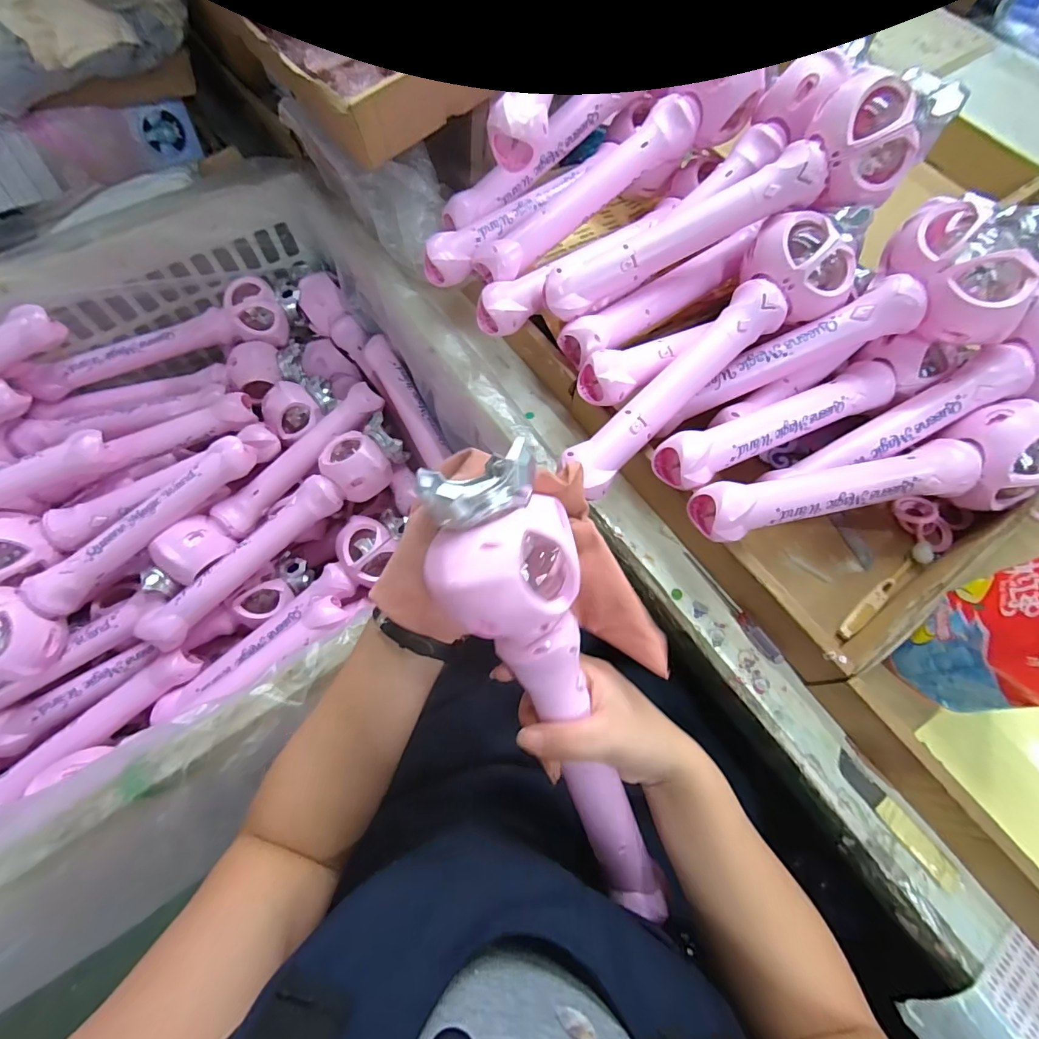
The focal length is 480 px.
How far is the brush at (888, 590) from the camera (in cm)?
44.2
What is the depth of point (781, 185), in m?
0.393
